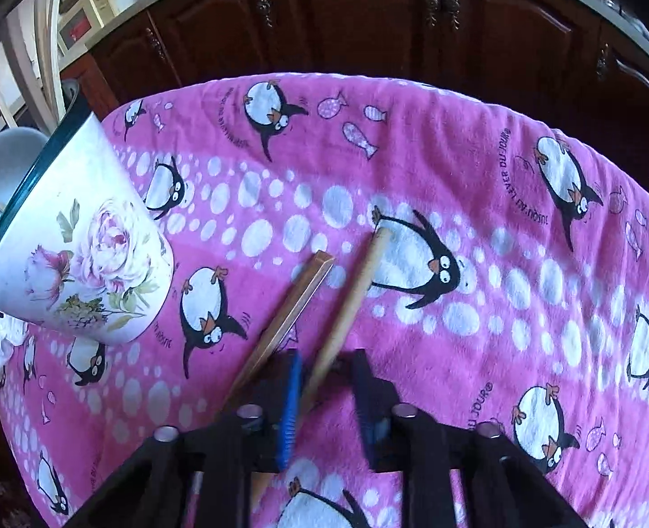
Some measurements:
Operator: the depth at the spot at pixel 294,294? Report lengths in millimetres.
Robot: 136 millimeters
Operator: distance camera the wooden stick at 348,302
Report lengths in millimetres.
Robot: 129 millimeters
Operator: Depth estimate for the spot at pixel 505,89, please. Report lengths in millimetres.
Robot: 484 millimeters
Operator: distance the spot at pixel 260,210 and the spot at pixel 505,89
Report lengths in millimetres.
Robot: 717 millimeters
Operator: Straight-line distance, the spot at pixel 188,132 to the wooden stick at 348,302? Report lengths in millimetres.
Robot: 187 millimeters
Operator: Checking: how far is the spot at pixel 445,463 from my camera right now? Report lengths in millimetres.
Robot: 49 millimeters
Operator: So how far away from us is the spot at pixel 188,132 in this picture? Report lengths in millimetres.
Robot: 190 millimeters
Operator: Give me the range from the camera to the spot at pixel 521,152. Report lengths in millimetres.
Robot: 116 millimeters
